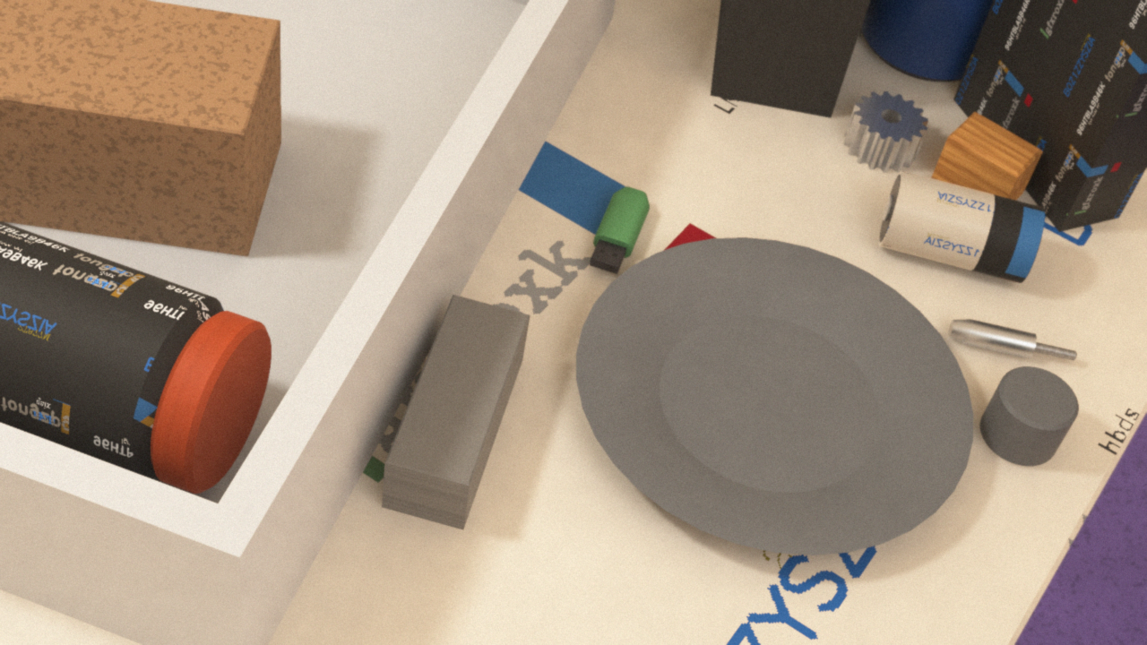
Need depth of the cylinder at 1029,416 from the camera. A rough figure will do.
Approximately 59 cm.

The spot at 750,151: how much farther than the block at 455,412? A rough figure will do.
15 cm behind.

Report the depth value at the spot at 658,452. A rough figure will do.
Around 58 cm.

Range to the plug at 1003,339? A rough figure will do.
64 cm from the camera.

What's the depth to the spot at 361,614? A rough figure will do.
It's about 53 cm away.

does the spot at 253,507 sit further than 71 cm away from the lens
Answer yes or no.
No.

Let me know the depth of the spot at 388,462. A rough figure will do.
Looks like 54 cm.

